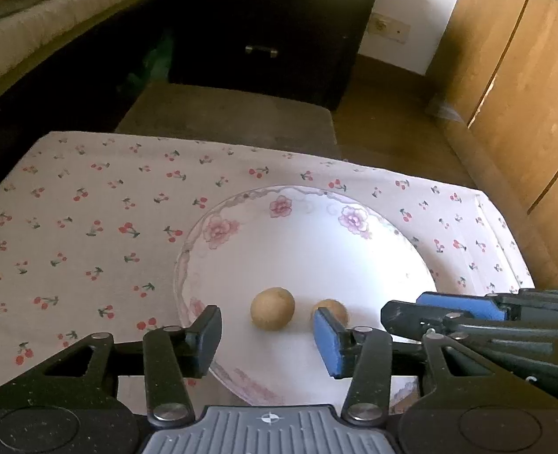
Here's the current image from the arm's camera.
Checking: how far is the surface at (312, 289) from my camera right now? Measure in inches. about 9.4 inches
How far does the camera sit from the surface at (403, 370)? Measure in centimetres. about 8.9 centimetres
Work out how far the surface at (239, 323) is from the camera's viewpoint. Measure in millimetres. about 205 millimetres
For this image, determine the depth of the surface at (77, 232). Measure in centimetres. about 23.0 centimetres
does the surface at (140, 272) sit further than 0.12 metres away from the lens yes
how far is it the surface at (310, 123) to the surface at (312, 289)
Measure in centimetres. about 26.8 centimetres
